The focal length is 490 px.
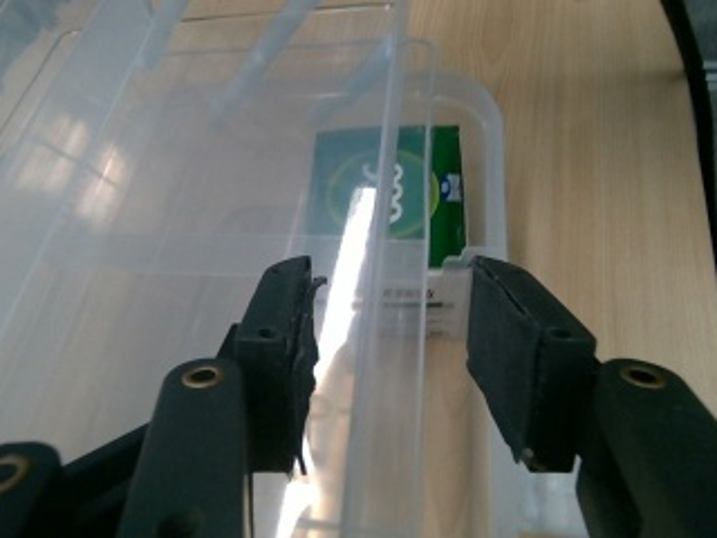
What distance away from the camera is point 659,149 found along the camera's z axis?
319 millimetres

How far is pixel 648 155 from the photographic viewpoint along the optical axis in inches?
12.50

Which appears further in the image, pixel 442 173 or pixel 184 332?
pixel 184 332

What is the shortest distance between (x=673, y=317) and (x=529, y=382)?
239mm

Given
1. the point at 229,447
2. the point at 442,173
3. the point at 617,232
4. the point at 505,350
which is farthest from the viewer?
the point at 617,232

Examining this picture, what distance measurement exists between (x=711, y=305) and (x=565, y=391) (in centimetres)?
25.0

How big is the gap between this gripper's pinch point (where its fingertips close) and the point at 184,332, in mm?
218

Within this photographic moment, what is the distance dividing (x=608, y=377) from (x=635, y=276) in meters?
0.24

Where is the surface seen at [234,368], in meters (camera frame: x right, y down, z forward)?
(-0.018, 0.014, 0.070)

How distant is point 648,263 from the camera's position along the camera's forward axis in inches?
11.18

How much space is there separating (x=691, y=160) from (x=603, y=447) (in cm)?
31.3

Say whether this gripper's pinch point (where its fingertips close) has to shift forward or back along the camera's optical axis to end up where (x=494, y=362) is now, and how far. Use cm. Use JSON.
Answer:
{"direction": "back", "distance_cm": 2.3}

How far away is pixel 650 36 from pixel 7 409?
1.683ft

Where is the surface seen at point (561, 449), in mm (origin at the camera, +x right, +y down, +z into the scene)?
(32, 29, 78)

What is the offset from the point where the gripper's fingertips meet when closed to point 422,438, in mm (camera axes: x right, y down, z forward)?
(27, 81, 139)

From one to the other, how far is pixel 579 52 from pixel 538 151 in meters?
0.10

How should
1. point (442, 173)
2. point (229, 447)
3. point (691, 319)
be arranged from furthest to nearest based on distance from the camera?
point (691, 319) > point (442, 173) > point (229, 447)

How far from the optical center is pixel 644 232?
293mm

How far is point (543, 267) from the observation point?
0.956 ft

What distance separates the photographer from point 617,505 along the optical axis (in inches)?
2.56

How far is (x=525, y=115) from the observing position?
347 mm

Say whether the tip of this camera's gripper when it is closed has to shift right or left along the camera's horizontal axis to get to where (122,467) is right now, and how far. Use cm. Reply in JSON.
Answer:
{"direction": "left", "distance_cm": 3.8}

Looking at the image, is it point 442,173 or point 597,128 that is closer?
point 442,173

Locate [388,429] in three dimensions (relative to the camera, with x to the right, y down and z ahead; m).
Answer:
(0.015, 0.081, 0.247)

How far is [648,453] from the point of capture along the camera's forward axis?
56 mm

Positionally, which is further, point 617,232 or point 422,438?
point 617,232

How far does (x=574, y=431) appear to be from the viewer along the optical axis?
0.253 feet
